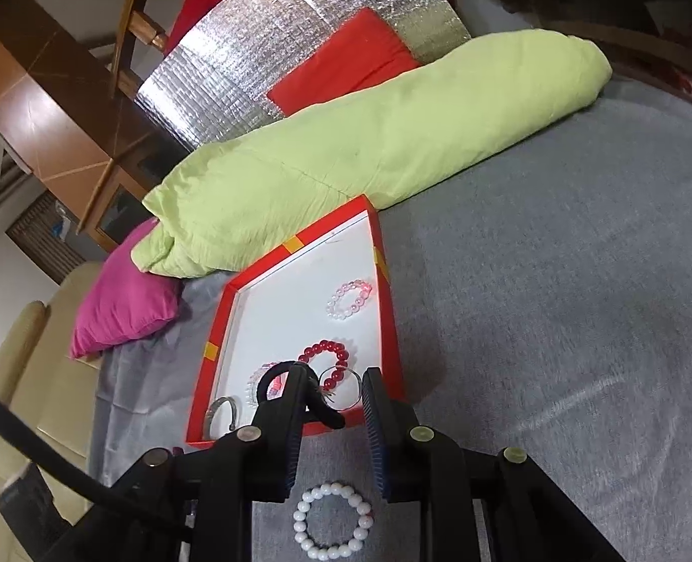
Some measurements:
- depth to the point at [78, 166]: 72 cm
- the point at [284, 105] range from camera: 82 cm
- the point at [164, 509] to the point at [170, 141] dist: 120 cm
- depth reading for the point at [164, 509]: 5 cm
- estimated depth of the point at [271, 486]: 6 cm
- the point at [542, 237] depth value: 22 cm
